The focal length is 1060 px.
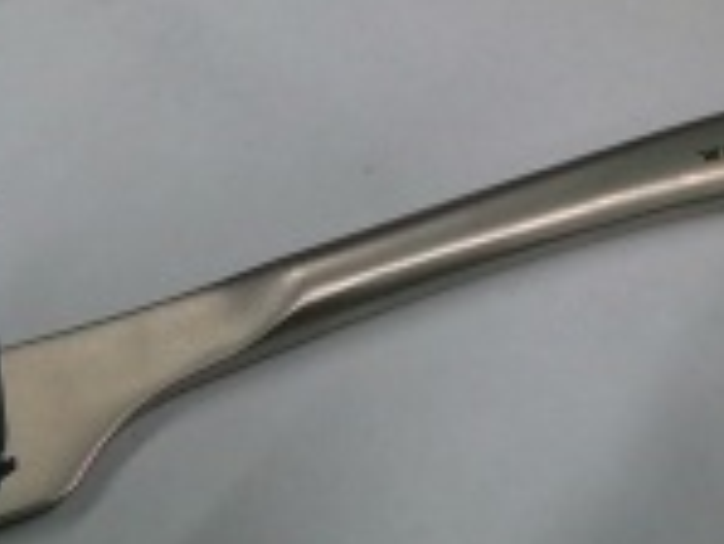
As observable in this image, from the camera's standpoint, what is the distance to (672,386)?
144 millimetres

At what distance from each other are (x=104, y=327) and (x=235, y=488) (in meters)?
0.03

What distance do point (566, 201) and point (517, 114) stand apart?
20 mm

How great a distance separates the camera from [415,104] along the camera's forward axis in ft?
0.55

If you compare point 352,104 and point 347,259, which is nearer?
point 347,259

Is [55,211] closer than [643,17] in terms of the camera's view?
Yes

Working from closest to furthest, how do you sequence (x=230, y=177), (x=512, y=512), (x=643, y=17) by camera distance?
(x=512, y=512) < (x=230, y=177) < (x=643, y=17)

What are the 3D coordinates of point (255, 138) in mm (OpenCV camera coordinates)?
(-16, -21, 161)

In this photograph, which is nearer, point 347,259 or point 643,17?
point 347,259

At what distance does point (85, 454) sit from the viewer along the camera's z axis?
0.13 metres

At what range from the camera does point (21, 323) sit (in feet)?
0.46

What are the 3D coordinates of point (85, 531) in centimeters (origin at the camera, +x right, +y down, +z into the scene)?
(-3.2, 3.0, 12.7)

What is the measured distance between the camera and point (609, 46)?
0.18 m

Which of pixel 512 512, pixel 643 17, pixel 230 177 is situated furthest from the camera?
pixel 643 17

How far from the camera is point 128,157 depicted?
0.513 feet

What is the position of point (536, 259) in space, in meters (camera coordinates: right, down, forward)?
(0.025, -0.002, 0.153)

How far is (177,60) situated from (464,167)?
0.160 feet

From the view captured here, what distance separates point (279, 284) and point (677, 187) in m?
0.06

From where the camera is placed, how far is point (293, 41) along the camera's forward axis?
0.17 metres

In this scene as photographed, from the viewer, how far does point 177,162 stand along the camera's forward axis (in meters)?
0.16

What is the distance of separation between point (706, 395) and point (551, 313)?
2.4cm

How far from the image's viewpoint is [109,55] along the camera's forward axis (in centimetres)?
16.7

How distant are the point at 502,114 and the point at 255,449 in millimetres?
68
